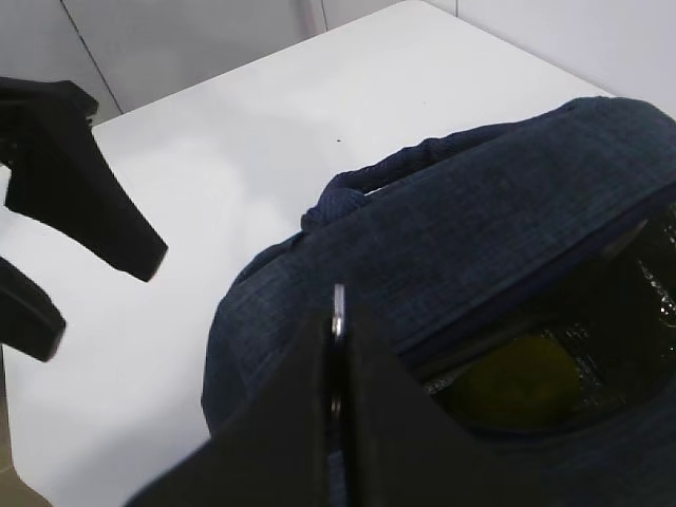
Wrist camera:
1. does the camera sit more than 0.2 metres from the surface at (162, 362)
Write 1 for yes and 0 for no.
1
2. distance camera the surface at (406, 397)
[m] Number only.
0.08
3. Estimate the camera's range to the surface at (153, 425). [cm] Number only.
36
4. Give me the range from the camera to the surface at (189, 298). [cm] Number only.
43
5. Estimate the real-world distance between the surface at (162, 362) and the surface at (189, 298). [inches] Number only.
2
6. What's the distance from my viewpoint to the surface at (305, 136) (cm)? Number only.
57
